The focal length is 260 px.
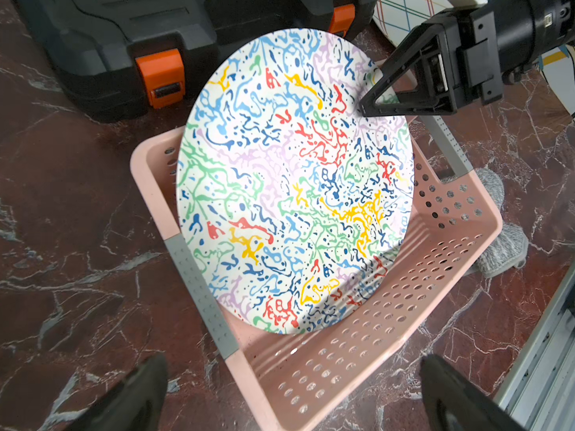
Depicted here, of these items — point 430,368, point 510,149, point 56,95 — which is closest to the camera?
point 430,368

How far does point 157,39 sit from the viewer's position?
21.9 cm

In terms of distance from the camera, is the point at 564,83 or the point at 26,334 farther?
the point at 564,83

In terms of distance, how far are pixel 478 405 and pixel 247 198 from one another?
186 mm

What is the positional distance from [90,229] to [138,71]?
0.437 ft

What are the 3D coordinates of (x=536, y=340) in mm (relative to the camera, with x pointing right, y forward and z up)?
(342, 355, -161)

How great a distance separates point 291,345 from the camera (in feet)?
0.82

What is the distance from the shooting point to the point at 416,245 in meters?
0.33

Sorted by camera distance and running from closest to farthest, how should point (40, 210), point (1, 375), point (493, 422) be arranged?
point (493, 422) < point (1, 375) < point (40, 210)

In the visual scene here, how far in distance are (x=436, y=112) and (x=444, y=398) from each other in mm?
221

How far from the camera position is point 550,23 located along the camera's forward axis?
0.19 metres

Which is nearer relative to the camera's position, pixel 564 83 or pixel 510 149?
pixel 510 149

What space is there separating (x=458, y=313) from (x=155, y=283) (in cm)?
35.0

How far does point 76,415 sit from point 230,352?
0.14 metres

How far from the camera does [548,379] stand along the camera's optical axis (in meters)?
0.34

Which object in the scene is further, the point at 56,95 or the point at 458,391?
the point at 56,95

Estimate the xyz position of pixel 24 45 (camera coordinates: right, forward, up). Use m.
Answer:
(-0.253, 0.260, 0.153)

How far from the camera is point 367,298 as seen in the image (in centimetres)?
27.4

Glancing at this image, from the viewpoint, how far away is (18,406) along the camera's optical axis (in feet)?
0.63

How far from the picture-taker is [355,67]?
0.26 m

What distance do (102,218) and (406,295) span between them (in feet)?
0.94

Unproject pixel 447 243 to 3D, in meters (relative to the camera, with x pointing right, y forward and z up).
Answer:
(0.190, 0.311, -0.031)

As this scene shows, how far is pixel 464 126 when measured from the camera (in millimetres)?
433
